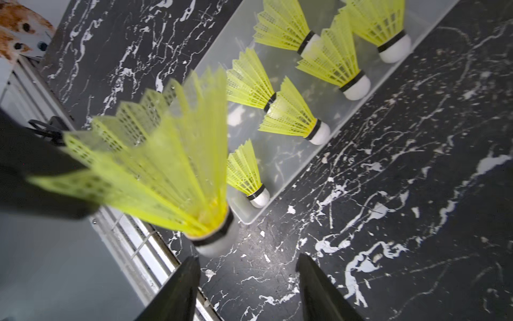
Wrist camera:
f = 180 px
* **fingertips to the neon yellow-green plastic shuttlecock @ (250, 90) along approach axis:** 16.1 cm
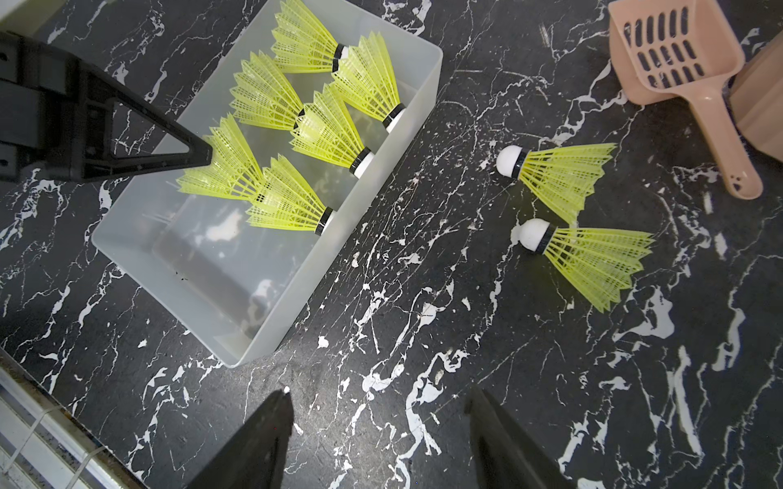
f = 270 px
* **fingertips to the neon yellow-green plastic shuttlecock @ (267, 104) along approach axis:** 21.2 cm
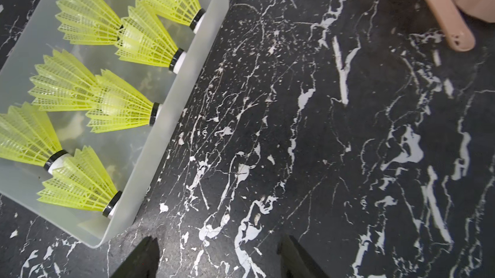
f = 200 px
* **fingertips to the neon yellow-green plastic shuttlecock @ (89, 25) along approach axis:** 17.7 cm
